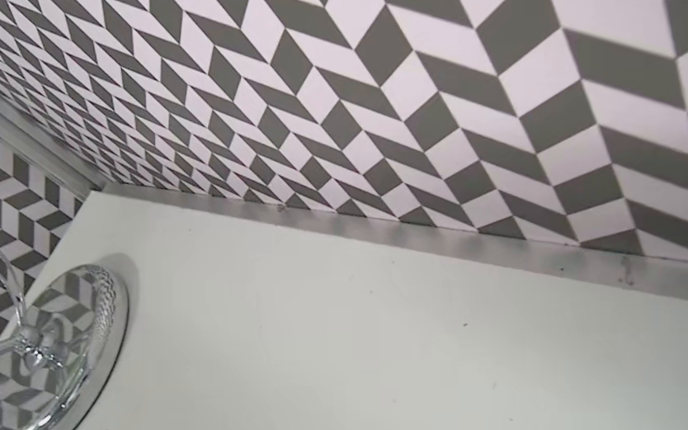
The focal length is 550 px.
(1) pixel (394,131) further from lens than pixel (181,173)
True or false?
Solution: false
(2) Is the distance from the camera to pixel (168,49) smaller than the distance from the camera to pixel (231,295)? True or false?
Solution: true
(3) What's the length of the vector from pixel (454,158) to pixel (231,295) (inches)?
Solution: 6.3 inches
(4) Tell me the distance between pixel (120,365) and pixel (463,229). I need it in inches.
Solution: 9.2 inches
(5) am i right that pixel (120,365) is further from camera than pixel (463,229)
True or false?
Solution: true
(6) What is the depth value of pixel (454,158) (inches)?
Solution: 10.2 inches
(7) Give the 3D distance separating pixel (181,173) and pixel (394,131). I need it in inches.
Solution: 8.6 inches
